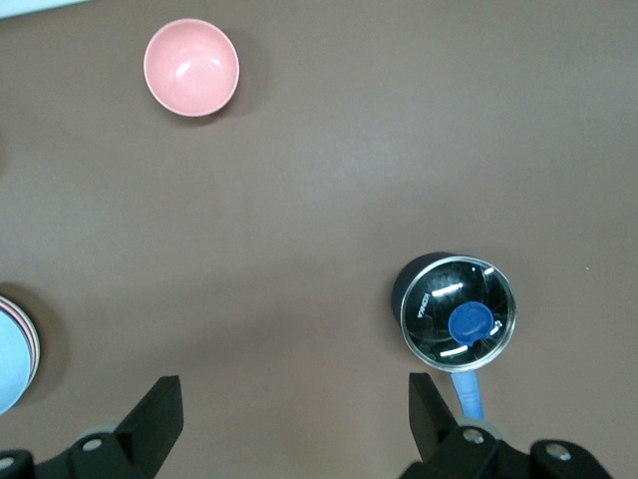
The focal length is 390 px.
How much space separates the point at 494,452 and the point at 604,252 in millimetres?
703

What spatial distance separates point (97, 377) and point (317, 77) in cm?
61.8

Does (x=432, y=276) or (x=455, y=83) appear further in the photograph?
(x=455, y=83)

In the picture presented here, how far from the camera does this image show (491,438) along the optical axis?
0.337ft

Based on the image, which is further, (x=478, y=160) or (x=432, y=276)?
(x=478, y=160)

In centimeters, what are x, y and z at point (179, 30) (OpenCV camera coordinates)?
(-21.0, -31.2, 56.7)

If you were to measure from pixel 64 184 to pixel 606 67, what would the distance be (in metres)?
0.896

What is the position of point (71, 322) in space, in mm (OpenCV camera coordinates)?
(-416, 136, 636)

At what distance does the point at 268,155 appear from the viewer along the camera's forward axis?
620 millimetres

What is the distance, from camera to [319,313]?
0.645 meters

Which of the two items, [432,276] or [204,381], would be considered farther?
[204,381]

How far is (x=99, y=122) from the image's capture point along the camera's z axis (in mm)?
609

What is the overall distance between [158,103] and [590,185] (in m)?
0.720

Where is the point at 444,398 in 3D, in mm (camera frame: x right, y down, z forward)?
(212, 273, 664)

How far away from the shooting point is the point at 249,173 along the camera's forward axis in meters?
0.622

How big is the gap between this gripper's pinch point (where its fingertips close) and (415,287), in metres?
0.411

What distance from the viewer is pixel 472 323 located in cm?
52.4

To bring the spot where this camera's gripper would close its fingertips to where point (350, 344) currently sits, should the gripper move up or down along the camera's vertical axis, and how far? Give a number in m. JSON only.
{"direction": "down", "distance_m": 0.115}

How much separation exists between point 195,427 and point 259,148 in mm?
485

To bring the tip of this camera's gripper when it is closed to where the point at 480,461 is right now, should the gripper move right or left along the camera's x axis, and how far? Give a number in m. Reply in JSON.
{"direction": "right", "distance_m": 0.050}

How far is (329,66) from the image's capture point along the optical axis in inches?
23.97

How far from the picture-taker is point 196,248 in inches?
24.83

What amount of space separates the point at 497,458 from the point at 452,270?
18.64 inches

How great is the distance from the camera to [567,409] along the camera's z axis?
2.212 ft

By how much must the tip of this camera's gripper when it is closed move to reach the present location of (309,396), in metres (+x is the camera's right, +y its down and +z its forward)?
(-0.010, 0.206, 0.494)
